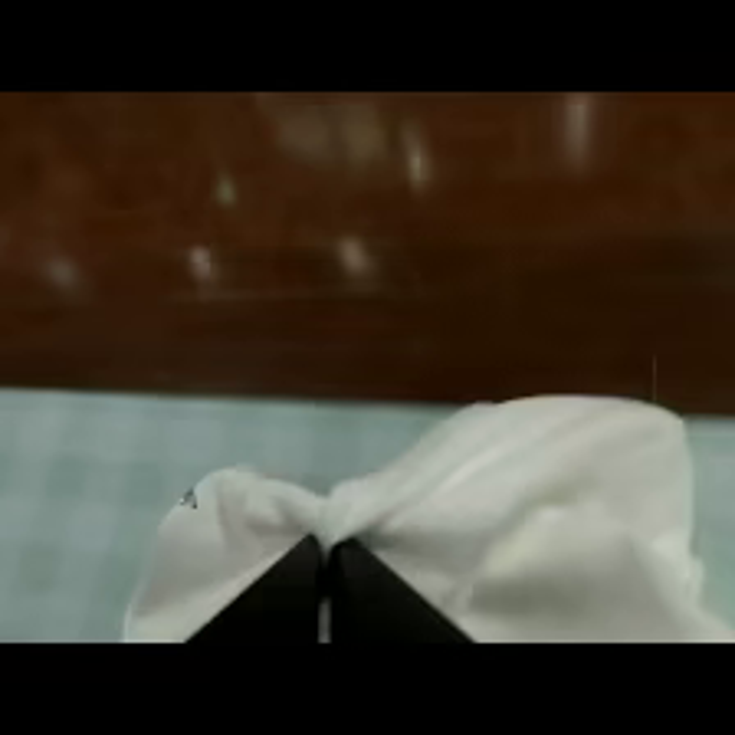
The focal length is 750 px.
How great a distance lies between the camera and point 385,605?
146mm

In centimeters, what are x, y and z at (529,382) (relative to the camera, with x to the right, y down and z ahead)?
(15.8, -2.0, 56.2)

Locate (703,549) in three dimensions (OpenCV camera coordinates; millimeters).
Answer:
(238, 87, 467)

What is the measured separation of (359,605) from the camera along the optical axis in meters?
0.15

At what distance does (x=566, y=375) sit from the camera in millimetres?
554

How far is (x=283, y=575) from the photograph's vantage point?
0.16 m

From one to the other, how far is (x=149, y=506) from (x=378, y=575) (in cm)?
46.6

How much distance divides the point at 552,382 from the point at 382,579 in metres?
0.43

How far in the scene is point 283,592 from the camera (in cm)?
15.2

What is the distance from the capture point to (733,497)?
1.559ft

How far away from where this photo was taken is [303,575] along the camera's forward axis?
0.536ft

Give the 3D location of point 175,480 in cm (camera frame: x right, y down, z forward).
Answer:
(-11.6, 5.8, 60.7)

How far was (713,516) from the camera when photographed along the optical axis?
0.48m

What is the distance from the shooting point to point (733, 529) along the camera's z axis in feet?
1.54
